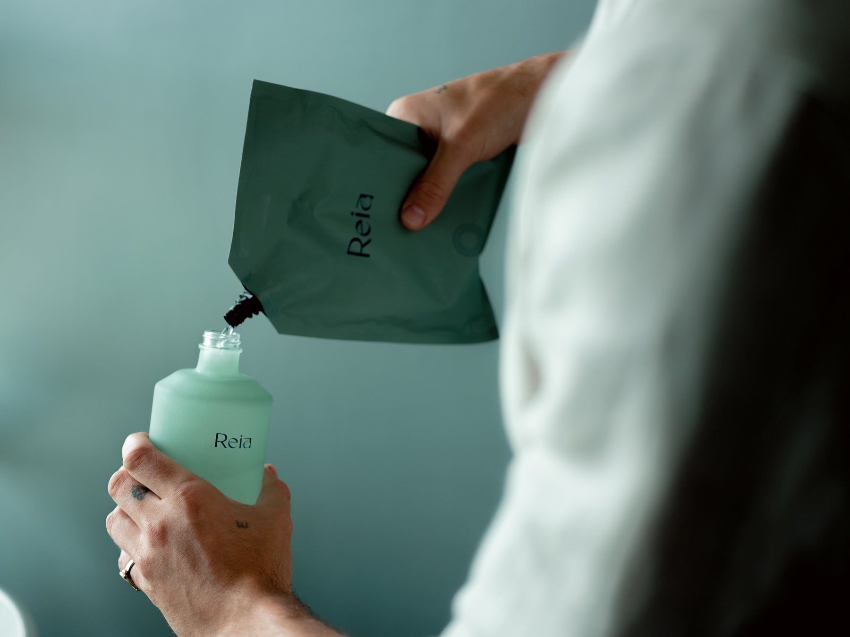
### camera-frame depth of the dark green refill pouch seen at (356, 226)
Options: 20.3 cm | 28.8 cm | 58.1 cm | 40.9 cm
58.1 cm

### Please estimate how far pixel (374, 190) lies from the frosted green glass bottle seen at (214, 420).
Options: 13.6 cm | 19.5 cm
19.5 cm

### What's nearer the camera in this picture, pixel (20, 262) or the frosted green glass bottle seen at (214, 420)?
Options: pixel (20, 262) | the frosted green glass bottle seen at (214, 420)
the frosted green glass bottle seen at (214, 420)

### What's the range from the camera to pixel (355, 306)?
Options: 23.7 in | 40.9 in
23.7 in

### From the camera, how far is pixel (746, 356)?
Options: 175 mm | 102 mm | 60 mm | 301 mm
301 mm

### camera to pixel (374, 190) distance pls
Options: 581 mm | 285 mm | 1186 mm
581 mm

